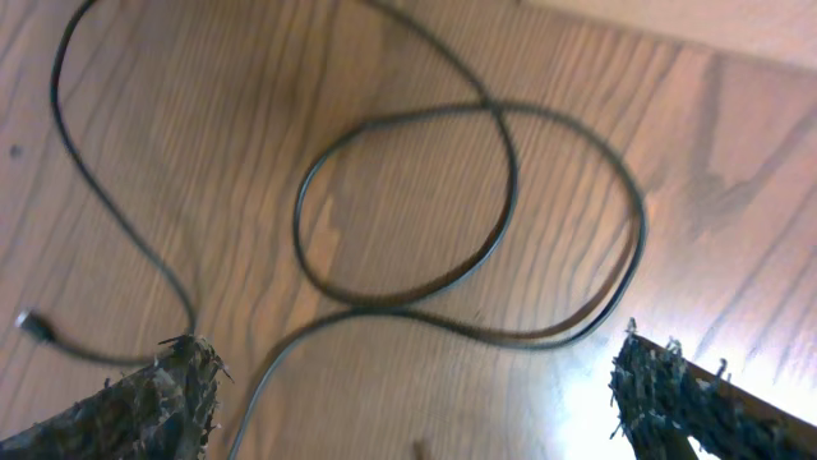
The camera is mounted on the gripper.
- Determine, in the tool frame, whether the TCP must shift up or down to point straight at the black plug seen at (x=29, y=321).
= down
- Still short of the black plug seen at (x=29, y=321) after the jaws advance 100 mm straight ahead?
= Yes
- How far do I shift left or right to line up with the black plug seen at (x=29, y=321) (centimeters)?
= left by 29.2
